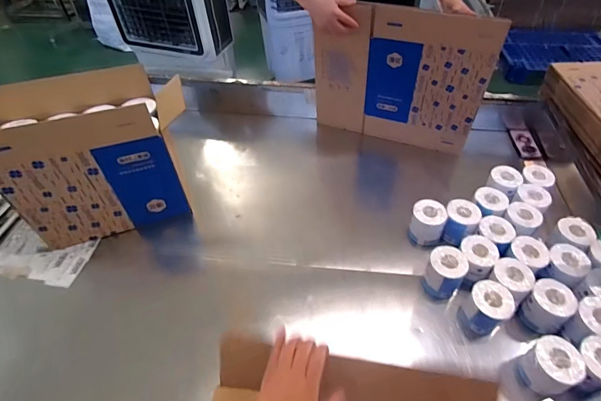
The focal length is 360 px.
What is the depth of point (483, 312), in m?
0.861
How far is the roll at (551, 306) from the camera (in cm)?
92.1
